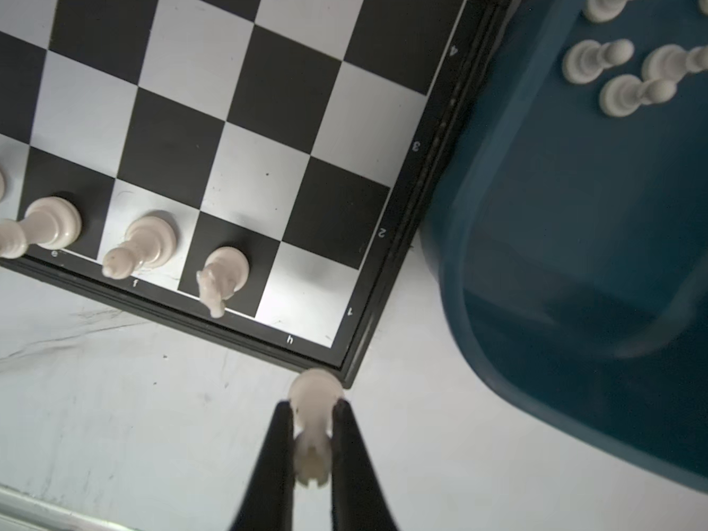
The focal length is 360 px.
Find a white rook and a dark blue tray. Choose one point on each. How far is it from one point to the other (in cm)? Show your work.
White rook: at (312, 429), depth ≈ 8.8 cm
Dark blue tray: at (585, 247), depth ≈ 16.7 cm
Offset across the image ≈ 13.4 cm
Depth offset = 16.7 - 8.8 = 7.9 cm
Distance = √(offset across the image² + depth offset²) = √(13.4² + 7.9²) = 15.6 cm
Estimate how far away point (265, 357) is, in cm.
15.8
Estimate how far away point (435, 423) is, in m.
0.189
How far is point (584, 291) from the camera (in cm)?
17.1
